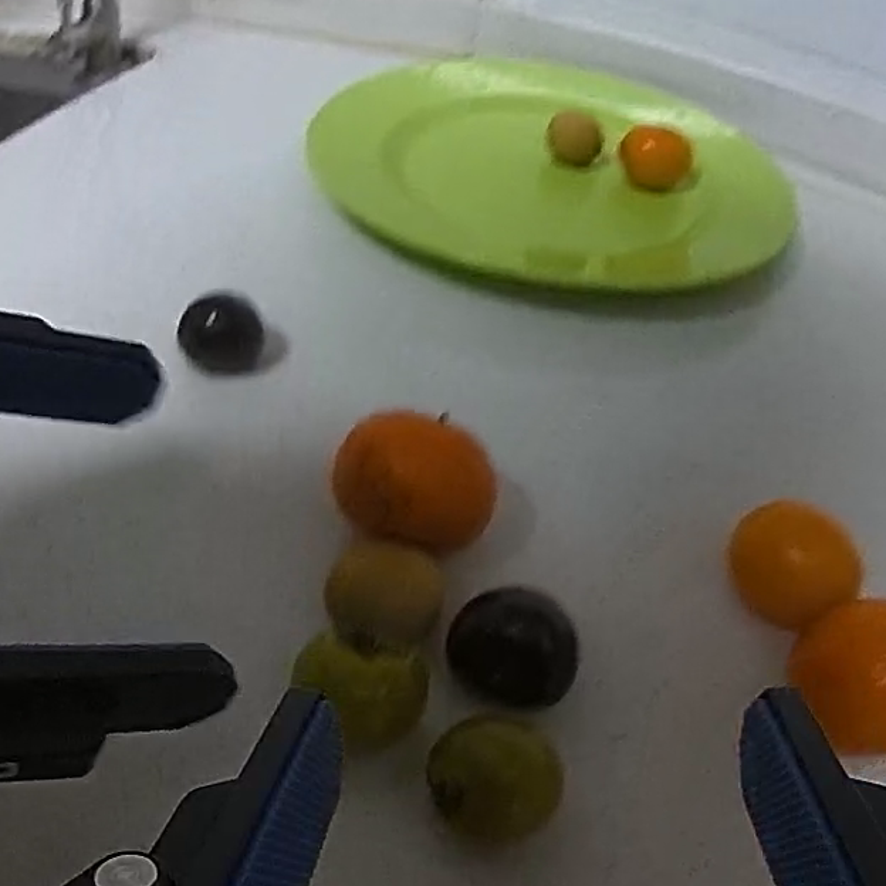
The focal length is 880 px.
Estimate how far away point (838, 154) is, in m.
0.45
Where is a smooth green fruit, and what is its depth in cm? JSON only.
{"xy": [493, 771], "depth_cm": 16.7}
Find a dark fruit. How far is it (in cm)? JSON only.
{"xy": [509, 643], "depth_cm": 18.9}
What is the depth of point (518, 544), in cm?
23.8
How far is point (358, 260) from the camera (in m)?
0.32
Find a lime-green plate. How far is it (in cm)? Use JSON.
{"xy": [438, 156], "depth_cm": 37.9}
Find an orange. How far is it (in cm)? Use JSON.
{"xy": [871, 669], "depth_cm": 18.9}
